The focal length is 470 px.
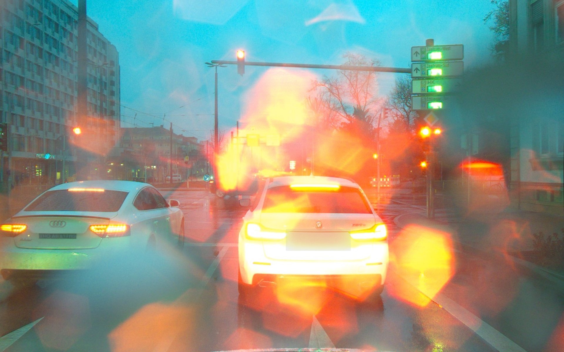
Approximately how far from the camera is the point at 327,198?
5219 millimetres

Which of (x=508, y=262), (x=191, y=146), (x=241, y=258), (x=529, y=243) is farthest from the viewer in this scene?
(x=191, y=146)

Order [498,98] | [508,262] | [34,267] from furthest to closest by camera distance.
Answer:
[498,98], [508,262], [34,267]

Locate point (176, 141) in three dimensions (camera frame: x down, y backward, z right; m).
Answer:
(-3.13, -48.86, -11.37)

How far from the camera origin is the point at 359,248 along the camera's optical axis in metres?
5.18

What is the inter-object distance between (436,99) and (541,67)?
13.4 feet

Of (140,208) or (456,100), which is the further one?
(456,100)

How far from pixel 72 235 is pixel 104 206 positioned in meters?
0.48

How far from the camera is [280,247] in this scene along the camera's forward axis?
204 inches

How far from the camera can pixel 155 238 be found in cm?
676

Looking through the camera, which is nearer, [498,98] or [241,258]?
[241,258]

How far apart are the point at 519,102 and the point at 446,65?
414 cm

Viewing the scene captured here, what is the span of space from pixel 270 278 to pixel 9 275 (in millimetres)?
3075

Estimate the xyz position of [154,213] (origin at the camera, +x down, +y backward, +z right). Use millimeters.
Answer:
(563, -6976, -1944)

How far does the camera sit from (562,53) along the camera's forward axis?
15956 mm

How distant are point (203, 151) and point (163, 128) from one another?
4595mm

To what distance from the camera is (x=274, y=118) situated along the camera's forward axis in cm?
6976

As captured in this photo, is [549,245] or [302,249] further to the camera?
[549,245]

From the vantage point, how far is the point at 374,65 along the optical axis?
17147mm

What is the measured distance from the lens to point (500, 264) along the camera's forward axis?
849 cm

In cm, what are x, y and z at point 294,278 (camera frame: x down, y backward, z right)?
(108, -511, 9)

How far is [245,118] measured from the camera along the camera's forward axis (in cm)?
6955

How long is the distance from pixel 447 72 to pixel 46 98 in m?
78.0
